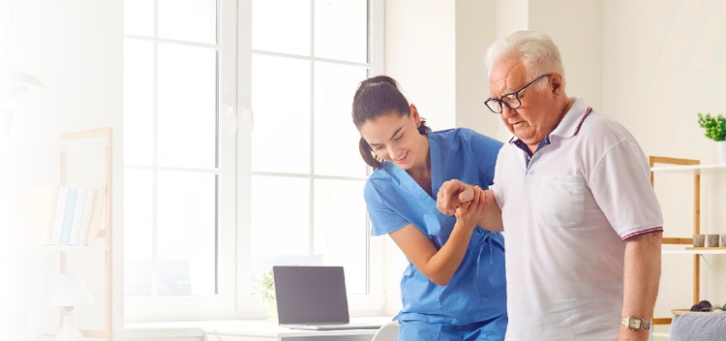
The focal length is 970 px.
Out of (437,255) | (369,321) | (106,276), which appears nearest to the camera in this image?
(437,255)

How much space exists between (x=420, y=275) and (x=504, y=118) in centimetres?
67

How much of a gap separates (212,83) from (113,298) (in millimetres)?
1038

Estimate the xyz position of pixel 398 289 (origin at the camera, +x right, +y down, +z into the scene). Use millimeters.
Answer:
(159, 535, 4375)

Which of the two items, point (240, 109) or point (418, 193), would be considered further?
point (240, 109)

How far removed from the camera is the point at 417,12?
4.42 meters

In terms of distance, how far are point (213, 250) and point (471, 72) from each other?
1.35 meters

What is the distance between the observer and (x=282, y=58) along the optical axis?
170 inches

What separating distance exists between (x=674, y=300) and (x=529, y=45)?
267 cm

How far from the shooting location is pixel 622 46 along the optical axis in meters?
4.47

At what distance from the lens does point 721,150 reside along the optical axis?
3.80m

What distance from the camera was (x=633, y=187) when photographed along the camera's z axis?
66.8 inches

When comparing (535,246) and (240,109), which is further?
(240,109)

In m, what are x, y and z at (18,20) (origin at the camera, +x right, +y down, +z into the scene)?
(-1.25, -0.54, 3.53)

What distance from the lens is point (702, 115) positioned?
3.93 m

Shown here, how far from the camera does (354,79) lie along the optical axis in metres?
4.56

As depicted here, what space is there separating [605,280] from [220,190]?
254 cm

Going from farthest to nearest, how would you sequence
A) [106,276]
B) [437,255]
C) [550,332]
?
1. [106,276]
2. [437,255]
3. [550,332]

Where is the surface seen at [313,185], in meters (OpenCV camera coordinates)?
(-0.22, 0.07, 4.34)

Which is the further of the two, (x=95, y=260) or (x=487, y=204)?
(x=95, y=260)

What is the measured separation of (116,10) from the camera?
3725 millimetres

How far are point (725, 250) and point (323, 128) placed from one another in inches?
71.1

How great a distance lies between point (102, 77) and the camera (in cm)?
366
